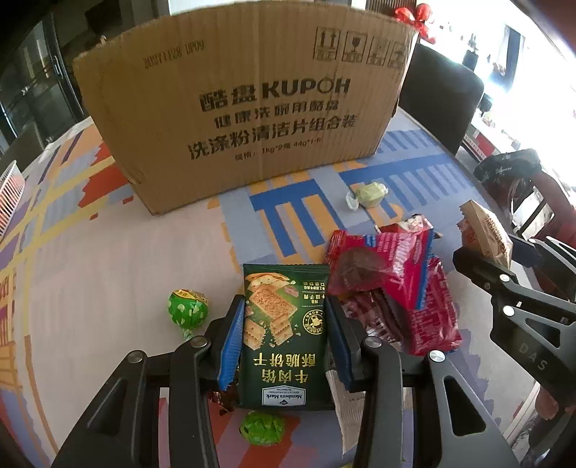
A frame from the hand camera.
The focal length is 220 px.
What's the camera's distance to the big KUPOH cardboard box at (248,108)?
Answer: Approximately 11.9 cm.
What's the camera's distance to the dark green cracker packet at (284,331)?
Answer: Approximately 10.4 cm.
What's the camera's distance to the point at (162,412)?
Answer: Approximately 9.9 cm.
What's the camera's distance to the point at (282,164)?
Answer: Approximately 17.8 cm.
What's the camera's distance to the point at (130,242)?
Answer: Approximately 15.9 cm.
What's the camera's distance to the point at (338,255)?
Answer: Approximately 14.5 cm.
